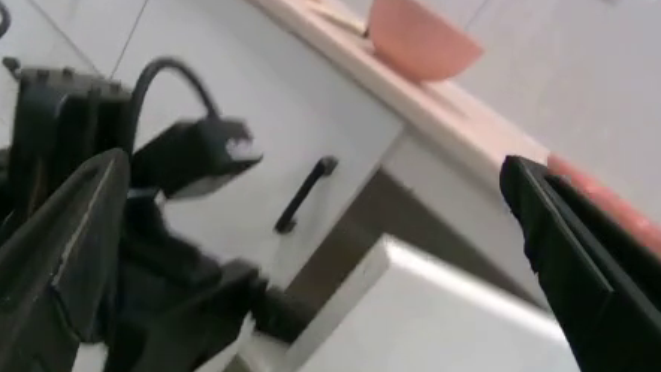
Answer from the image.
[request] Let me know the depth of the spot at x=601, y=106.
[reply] 924 mm.
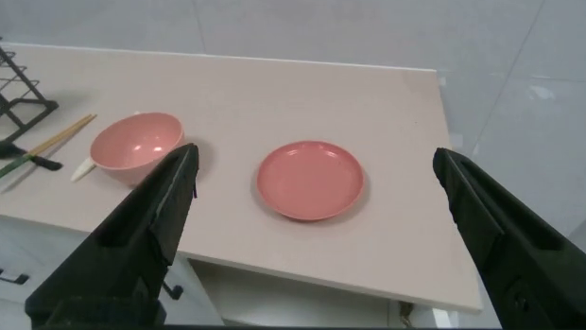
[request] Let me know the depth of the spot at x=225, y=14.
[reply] 789 mm.
